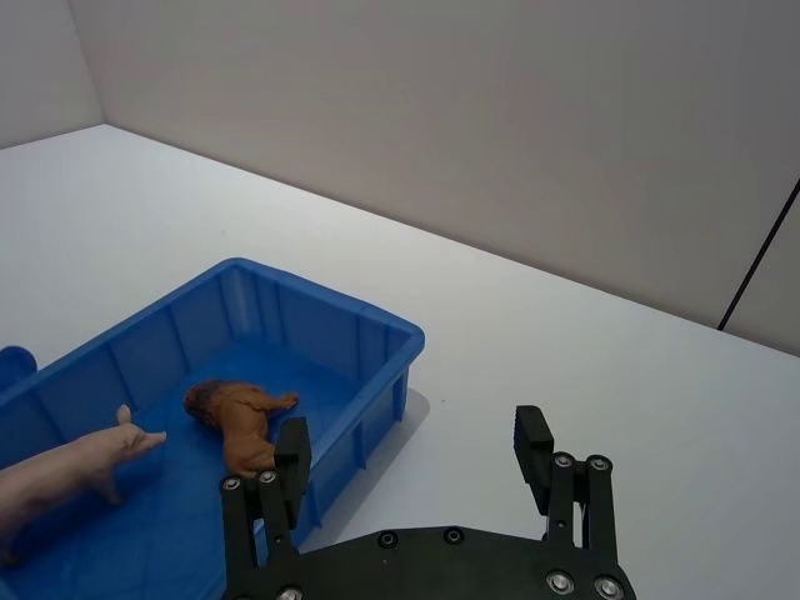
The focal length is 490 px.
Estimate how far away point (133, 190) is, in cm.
63.5
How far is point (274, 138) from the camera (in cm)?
65.3
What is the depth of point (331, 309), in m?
0.35
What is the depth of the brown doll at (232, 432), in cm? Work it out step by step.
Physical size ≈ 5.7 cm
Edge pixels: (226, 465), (244, 381)
Apparent size = sqrt((244 - 226)^2 + (465 - 381)^2) = 86 px
Distance = focal length * physical size / apparent size = 490 * 5.7 / 86 = 32.5 cm
